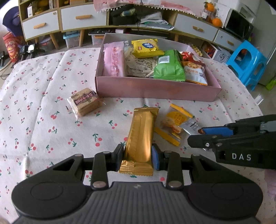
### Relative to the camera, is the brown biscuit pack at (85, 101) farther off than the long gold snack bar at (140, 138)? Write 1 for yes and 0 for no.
1

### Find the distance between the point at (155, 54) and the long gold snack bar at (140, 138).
17.4 centimetres

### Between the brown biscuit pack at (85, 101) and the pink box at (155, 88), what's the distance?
11.4 centimetres

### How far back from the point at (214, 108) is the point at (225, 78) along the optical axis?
8.9 centimetres

